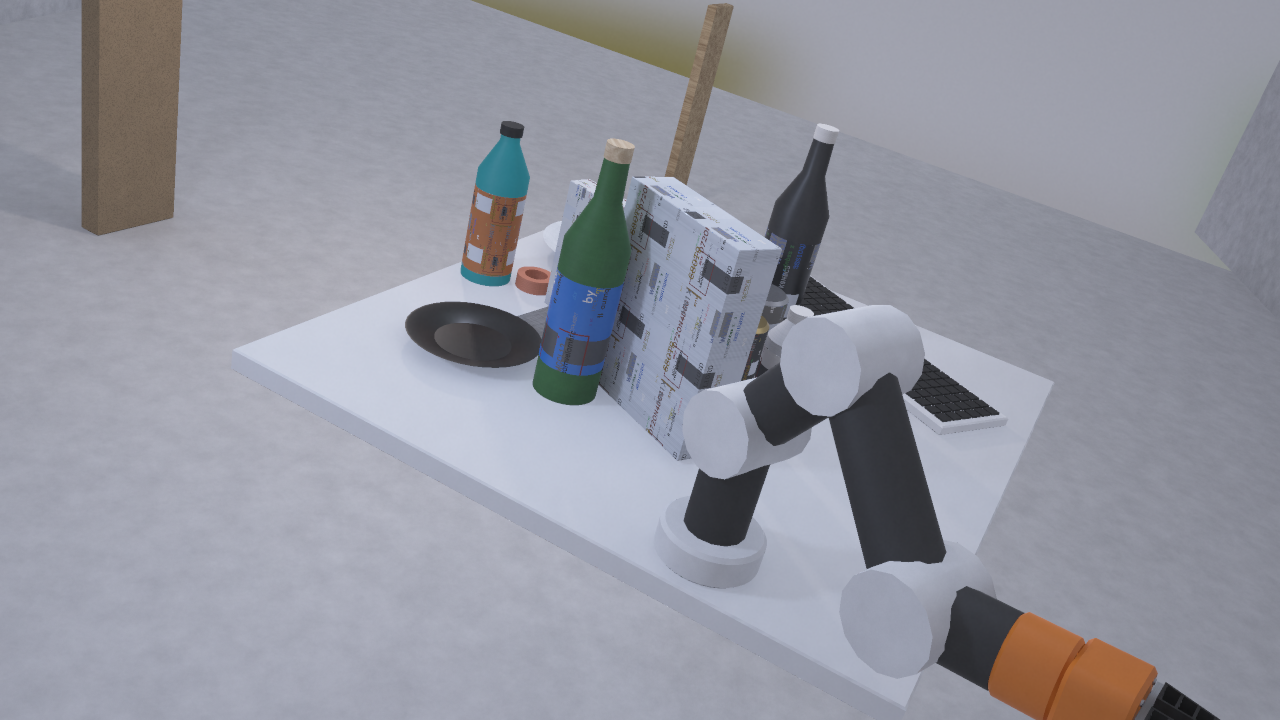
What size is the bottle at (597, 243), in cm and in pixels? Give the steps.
Physical size ~ 30.5 cm
Opposite edges: (563, 403), (620, 140)
Size in the image = sqrt((620 - 563)**2 + (403 - 140)**2) = 269 px
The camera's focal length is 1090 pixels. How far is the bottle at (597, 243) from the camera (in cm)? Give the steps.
Depth = focal length * physical size / size in the image = 1090 * 30.5 / 269 = 123.6 cm
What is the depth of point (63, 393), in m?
2.193
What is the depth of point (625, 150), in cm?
113.6
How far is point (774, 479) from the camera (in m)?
1.209
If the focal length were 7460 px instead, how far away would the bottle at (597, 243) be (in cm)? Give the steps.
Depth = focal length * physical size / size in the image = 7460 * 30.5 / 269 = 845.8 cm
